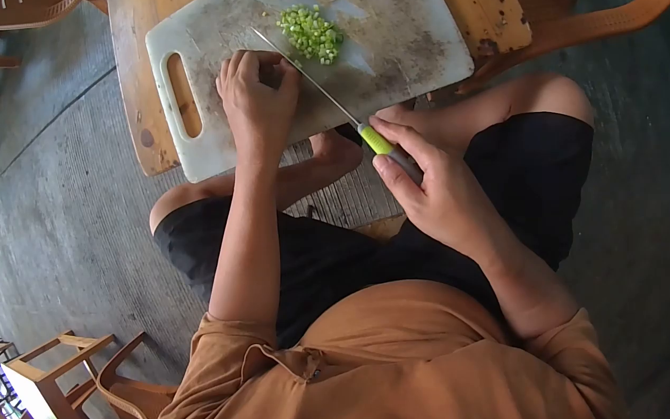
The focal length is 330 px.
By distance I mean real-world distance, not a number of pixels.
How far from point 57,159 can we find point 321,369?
1678 mm

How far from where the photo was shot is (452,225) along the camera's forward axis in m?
0.270

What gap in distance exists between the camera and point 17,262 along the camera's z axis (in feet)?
4.797

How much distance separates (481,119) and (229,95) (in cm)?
38.0

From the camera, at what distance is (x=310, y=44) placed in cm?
34.4

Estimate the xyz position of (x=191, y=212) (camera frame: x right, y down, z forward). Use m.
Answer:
(-0.231, 0.008, 0.494)

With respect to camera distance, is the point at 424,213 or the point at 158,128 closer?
the point at 424,213

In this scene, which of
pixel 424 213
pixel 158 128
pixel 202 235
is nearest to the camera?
pixel 424 213

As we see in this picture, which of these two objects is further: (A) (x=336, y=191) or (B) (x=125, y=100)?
(A) (x=336, y=191)

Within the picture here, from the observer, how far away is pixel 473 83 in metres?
0.739

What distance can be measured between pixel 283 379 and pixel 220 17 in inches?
17.05

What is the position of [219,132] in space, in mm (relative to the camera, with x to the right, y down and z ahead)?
(-149, -99, 395)

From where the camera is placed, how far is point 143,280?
1208mm

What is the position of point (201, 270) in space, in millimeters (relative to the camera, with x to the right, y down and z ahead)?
(-209, 101, 482)

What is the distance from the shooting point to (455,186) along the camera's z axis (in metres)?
0.267

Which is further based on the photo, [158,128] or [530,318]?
[158,128]

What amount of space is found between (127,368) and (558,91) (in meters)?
2.100

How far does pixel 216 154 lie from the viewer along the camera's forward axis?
0.401 metres

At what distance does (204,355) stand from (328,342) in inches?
5.60

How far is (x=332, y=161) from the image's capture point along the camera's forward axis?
0.716 metres

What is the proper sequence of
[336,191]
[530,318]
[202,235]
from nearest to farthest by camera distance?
[530,318] → [202,235] → [336,191]

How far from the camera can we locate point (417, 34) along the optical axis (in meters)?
0.328

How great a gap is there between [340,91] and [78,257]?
1.646m
